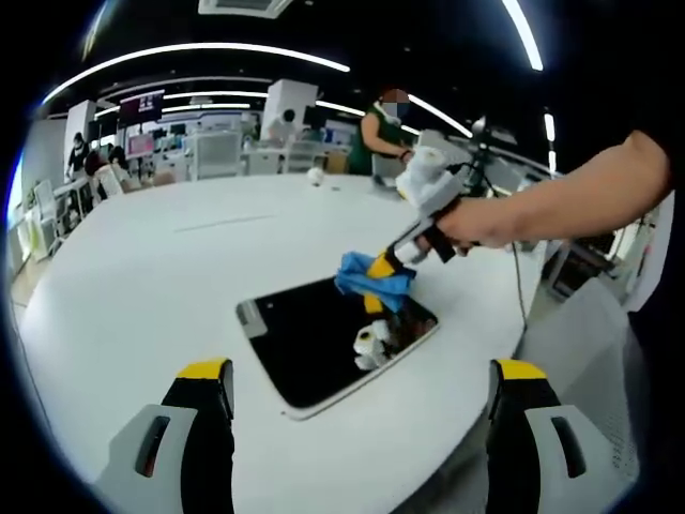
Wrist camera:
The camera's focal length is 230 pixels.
Has the spot at pixel (238, 82) got more than 9500 millimeters of space between it and the camera? (yes/no)
=> No
Compute the norm of the vector from the spot at pixel (331, 229) to the spot at pixel (431, 419). [mm]
=> 436 millimeters
400 millimeters: is the spot at pixel (378, 305) farther than that from the camera? (yes/no)
=> No
How much farther off is the spot at pixel (244, 104) than the spot at pixel (331, 229)? [mm]
=> 4072 millimeters
